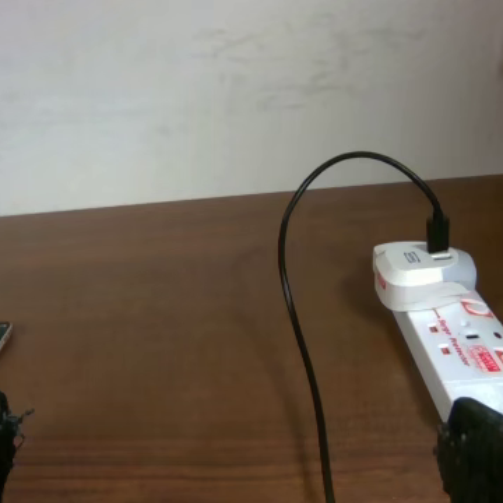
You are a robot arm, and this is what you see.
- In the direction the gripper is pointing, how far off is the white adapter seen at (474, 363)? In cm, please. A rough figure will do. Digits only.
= 16
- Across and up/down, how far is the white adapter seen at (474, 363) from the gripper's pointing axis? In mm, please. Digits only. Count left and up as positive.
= -154, -115
